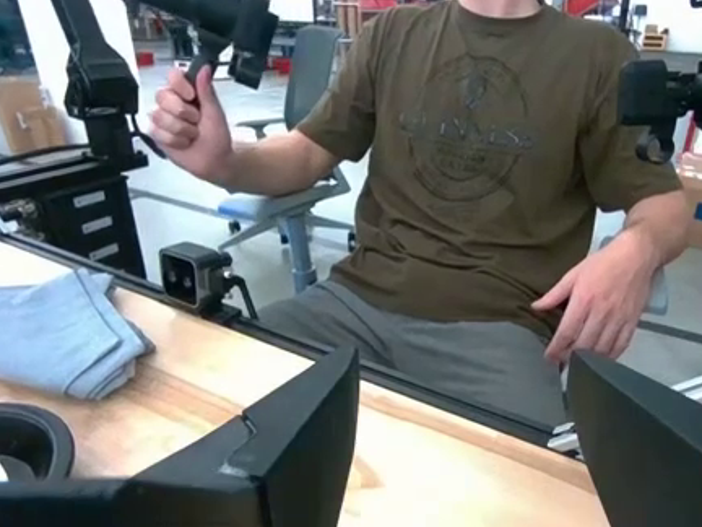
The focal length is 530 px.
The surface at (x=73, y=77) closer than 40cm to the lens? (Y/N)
N

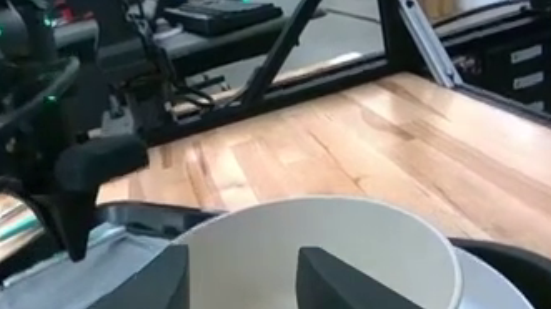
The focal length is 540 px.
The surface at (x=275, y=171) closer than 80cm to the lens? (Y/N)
Y

